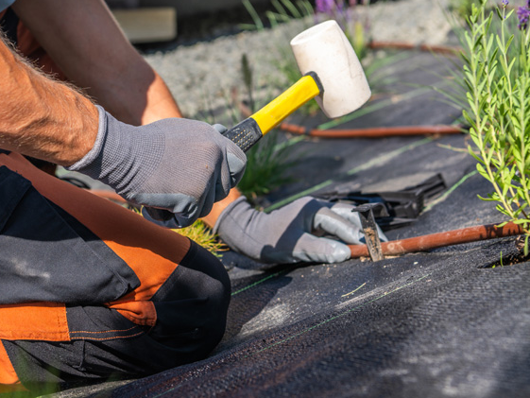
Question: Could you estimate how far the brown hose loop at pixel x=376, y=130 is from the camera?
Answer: 172.4cm

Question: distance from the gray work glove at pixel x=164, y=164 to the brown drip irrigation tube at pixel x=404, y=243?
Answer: 33.4cm

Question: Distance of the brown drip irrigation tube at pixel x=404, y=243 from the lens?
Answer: 110.7cm

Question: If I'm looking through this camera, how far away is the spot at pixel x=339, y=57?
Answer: 114.1cm

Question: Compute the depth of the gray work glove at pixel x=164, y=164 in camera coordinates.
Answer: 97.8cm

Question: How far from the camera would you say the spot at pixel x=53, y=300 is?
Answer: 98.0cm

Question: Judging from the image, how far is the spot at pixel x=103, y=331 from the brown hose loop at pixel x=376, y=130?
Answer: 88.9cm

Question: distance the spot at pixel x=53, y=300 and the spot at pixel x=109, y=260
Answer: 7.7cm

